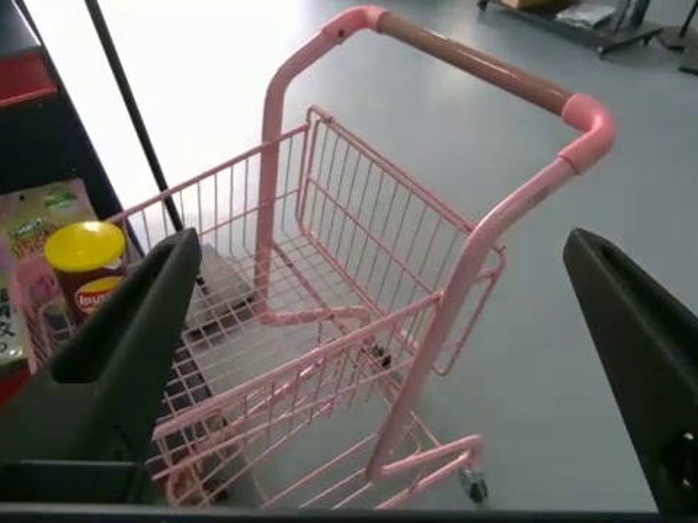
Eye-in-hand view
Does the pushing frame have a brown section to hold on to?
Yes, it does.
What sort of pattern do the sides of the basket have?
They have a grid of thin, closely spaced pink wires.
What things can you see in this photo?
There's a pink wire shopping cart, a can with a yellow top, some colorful packaging, and dark gripper fingers on a grey floor.
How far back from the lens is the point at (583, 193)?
about 180.1cm
